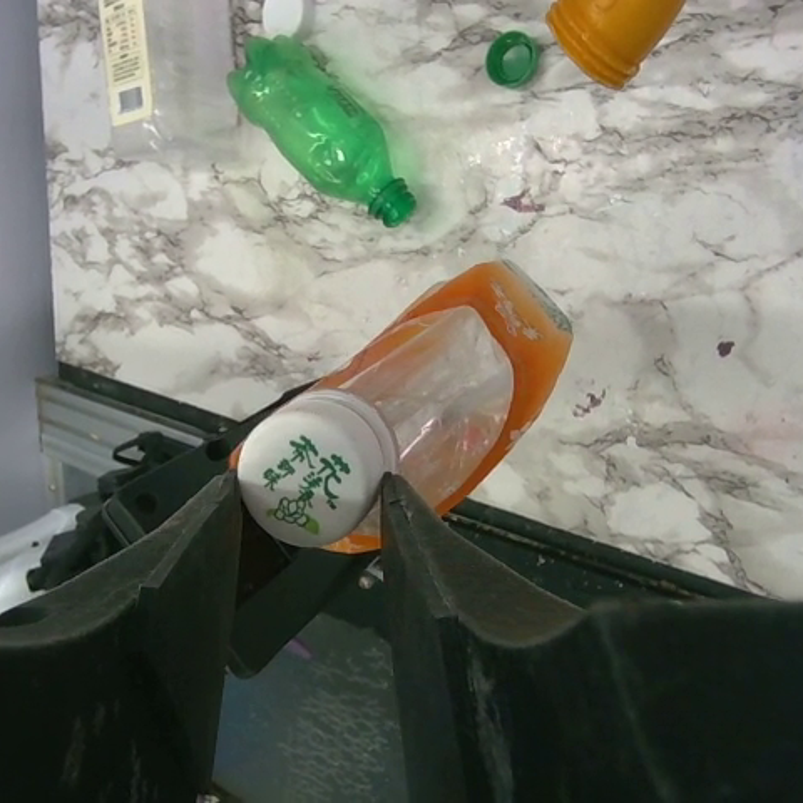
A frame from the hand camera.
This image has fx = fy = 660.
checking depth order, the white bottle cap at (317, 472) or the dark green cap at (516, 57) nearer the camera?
the white bottle cap
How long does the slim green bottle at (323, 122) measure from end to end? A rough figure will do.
about 16 centimetres
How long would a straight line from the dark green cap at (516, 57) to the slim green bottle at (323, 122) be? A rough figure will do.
about 12 centimetres
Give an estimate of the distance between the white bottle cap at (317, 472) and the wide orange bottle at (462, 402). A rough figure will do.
about 5 centimetres
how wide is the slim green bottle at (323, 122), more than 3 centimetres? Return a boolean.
true
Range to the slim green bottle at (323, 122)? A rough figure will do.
about 43 centimetres
